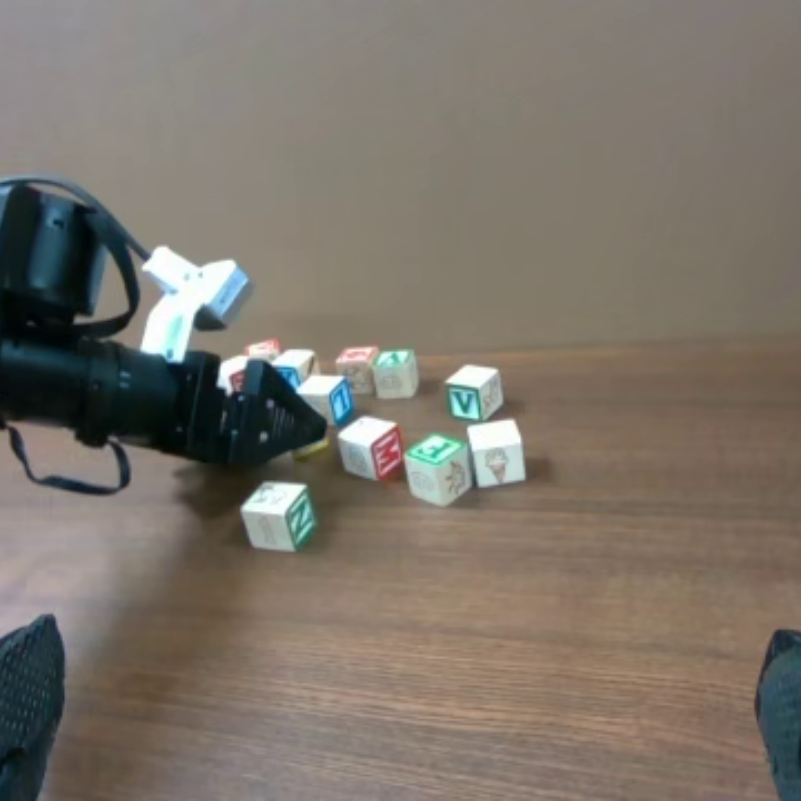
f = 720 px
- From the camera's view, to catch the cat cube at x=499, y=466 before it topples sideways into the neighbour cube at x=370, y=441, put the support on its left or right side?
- left
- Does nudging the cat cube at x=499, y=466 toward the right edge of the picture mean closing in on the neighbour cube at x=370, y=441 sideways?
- no
